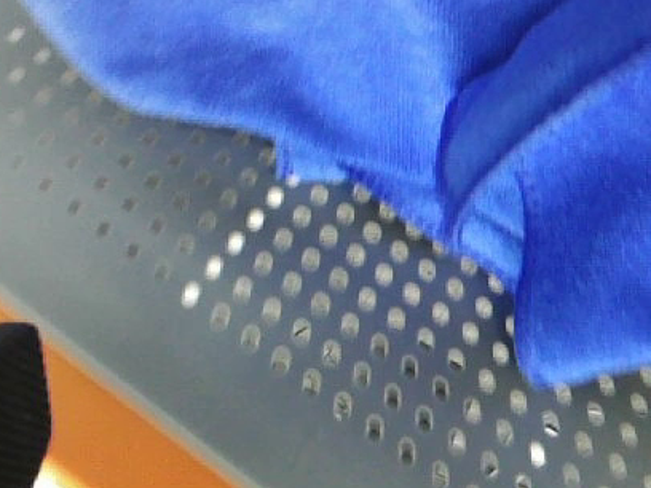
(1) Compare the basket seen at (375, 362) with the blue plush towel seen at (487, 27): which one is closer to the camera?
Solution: The blue plush towel
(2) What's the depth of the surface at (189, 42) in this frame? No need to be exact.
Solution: 20 cm
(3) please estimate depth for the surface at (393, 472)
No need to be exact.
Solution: 21 cm
